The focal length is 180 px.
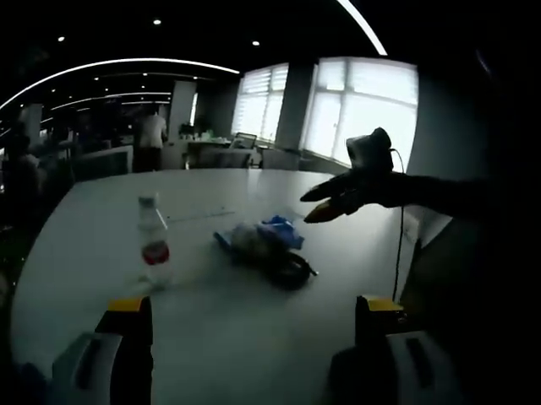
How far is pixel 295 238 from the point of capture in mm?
393

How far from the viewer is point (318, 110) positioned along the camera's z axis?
2.467 m

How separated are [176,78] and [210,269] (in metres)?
5.603

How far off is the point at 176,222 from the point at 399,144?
2344mm

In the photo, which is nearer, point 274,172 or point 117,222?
point 117,222

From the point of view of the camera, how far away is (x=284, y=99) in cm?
288.4

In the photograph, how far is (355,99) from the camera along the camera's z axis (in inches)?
74.38

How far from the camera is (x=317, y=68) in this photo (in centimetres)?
219.4

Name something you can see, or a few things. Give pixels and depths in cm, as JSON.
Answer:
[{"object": "bottle", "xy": [154, 245], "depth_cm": 23.8}]

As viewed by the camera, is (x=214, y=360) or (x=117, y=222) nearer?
(x=214, y=360)

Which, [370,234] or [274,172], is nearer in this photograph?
[370,234]

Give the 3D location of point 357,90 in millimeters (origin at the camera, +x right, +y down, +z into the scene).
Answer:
(1325, -1726, 1817)

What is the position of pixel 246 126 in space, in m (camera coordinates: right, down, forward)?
(-0.404, -2.146, 4.075)

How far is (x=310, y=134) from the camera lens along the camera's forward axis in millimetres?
2705

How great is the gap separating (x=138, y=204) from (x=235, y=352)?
573 mm

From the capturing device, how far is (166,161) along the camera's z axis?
7.991 feet

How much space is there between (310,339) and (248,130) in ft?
14.449

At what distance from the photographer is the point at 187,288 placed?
29.7 centimetres
